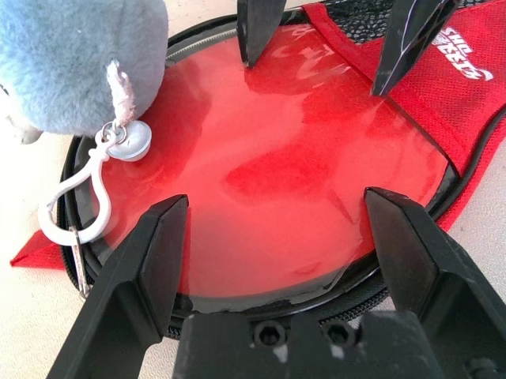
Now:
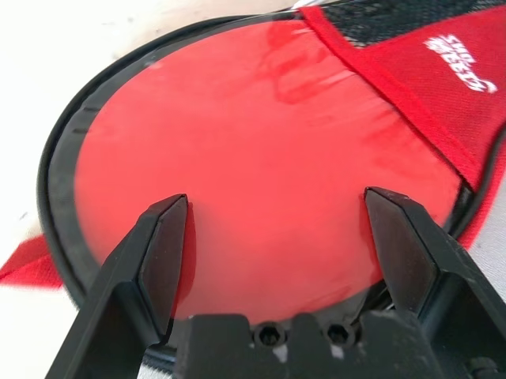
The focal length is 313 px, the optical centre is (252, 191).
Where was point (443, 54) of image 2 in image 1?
[439, 46]
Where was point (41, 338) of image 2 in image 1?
[57, 305]
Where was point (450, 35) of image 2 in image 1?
[447, 28]
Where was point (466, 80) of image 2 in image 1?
[461, 69]
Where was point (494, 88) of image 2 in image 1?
[490, 76]
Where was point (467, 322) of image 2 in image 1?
on the gripper
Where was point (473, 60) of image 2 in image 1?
[470, 50]
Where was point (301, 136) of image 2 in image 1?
[299, 124]
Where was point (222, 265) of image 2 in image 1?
[220, 240]
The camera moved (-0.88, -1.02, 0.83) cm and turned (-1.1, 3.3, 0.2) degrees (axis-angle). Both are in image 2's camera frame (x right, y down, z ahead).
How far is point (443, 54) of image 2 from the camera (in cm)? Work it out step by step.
Match in image 1: (439, 46)
Lens distortion: small
Without the rotation = (439, 46) rotated by (1.1, -3.3, -0.2) degrees = (416, 43)
Parallax in x = 416 − 443 = -27 px
Pixels from centre = 416 − 252 = 164 px
Depth = (focal length × move right − pixels from centre × move ahead) ÷ parallax = (313 × (-0.88) − 164 × 0.83) ÷ (-27) = (-275.44 − 136.12) ÷ (-27) = -411.56 ÷ (-27) = 15.2 cm
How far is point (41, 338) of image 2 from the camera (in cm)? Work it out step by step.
Match in image 1: (57, 305)
Lens distortion: small
Without the rotation = (57, 305) rotated by (1.1, -3.3, -0.2) degrees = (33, 303)
Parallax in y = 303 − 338 = -35 px
Pixels from centre = 303 − 191 = 112 px
Depth = (focal length × move down − pixels from centre × move ahead) ÷ parallax = (313 × (-1.02) − 112 × 0.83) ÷ (-35) = (-319.26 − 92.96) ÷ (-35) = -412.22 ÷ (-35) = 11.8 cm
